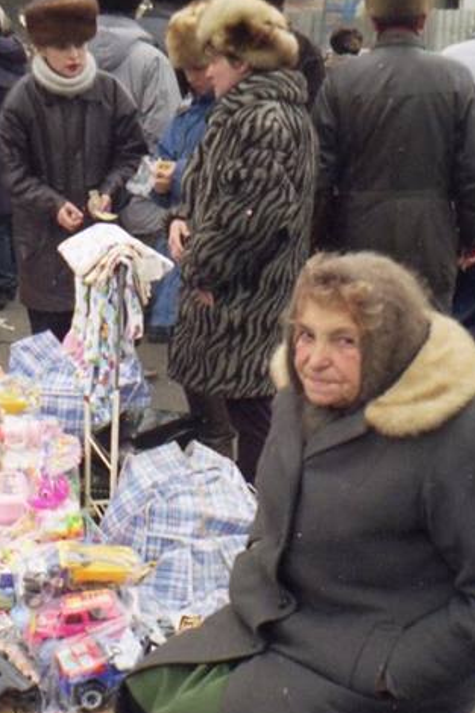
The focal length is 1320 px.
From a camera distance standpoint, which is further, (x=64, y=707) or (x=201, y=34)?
(x=201, y=34)

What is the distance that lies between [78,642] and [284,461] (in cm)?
101

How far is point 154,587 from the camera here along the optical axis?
3.88 m

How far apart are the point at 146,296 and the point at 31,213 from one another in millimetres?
1156

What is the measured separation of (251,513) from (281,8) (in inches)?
154

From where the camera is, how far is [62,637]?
3600 millimetres

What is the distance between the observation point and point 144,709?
2.96 m

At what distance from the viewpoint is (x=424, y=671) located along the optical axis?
2623 millimetres

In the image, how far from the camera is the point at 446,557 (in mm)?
2662

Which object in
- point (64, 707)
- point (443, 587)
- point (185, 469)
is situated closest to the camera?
point (443, 587)

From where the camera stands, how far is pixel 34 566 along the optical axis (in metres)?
3.89

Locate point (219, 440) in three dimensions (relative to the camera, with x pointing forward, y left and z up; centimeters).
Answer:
(493, 7, -31)

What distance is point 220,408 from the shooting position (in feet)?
16.0

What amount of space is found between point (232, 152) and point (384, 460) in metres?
1.72

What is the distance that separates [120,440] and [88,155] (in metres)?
1.44

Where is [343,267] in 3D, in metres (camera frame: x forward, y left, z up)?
(2.81, -0.22, 0.18)

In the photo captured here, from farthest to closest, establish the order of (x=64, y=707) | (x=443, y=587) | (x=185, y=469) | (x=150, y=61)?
(x=150, y=61) → (x=185, y=469) → (x=64, y=707) → (x=443, y=587)

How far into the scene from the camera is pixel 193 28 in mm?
5132

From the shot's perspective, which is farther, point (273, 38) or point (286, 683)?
point (273, 38)

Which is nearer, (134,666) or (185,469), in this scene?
(134,666)

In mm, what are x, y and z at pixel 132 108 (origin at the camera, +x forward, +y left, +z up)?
(6015, 472, 1111)

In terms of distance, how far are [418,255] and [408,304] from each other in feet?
8.61

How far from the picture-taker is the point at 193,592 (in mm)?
3864
